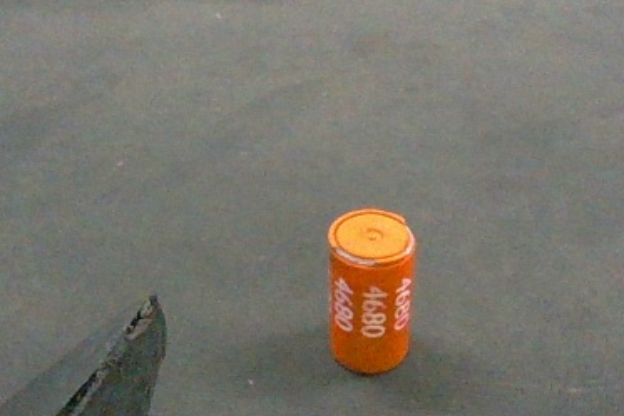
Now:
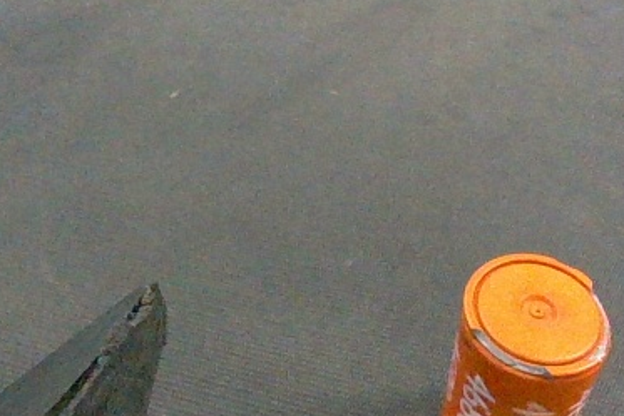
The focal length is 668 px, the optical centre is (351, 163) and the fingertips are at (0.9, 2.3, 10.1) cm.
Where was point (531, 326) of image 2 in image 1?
[368, 243]
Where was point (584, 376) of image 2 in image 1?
[400, 264]
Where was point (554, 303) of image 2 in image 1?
[382, 231]
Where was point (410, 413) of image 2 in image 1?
[310, 338]
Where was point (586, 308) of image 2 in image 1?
[400, 232]
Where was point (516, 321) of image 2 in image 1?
[359, 241]
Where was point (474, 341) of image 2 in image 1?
[335, 254]
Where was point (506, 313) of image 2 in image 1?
[353, 238]
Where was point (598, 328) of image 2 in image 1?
[406, 239]
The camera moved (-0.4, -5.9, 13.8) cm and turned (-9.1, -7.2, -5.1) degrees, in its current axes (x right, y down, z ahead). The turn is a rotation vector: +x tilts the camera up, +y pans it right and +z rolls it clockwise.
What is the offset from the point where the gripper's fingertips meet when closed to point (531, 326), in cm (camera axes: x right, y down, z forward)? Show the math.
Match in image 1: (368, 243)
Lens distortion: small
With the camera's turn undone = (368, 243) rotated by (9.1, 7.2, 5.1) degrees = (450, 142)
Parallax in y = 142 - 326 = -184 px
Pixels from centre = 142 - 163 = -21 px
Depth = (focal length · move down - pixels from centre · move ahead) / parallax = (668 · (-5.9) - (-21) · 13.8) / (-184) = (-3941.2 - (-289.8)) / (-184) = -3651.4 / (-184) = 19.8 cm
Right of the camera = (x - centre x) · depth / focal length = (531 - 351) · 19.8 / 668 = 5.3 cm
Down from the camera = (y - centre y) · depth / focal length = (326 - 163) · 19.8 / 668 = 4.8 cm
From the fingertips = (right, down, depth) - fingertips = (5.3, 4.8, 19.8) - (0.9, 2.3, 10.1) = (4.4, 2.5, 9.7) cm
Between the fingers? no
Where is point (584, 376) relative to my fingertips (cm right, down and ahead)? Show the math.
Match in image 1: (400, 264)
Lens distortion: small
With the camera's turn undone = (400, 264) rotated by (9.1, 7.2, 5.1) degrees = (480, 166)
Parallax in y = 166 - 376 = -210 px
Pixels from centre = 166 - 163 = 3 px
Depth = (focal length · move down - pixels from centre · move ahead) / parallax = (668 · (-5.9) - 3 · 13.8) / (-210) = (-3941.2 - 41.4) / (-210) = -3982.6 / (-210) = 19.0 cm
Right of the camera = (x - centre x) · depth / focal length = (584 - 351) · 19.0 / 668 = 6.6 cm
Down from the camera = (y - centre y) · depth / focal length = (376 - 163) · 19.0 / 668 = 6.1 cm
From the fingertips = (right, down, depth) - fingertips = (6.6, 6.1, 19.0) - (0.9, 2.3, 10.1) = (5.7, 3.8, 8.9) cm
Between the fingers? no
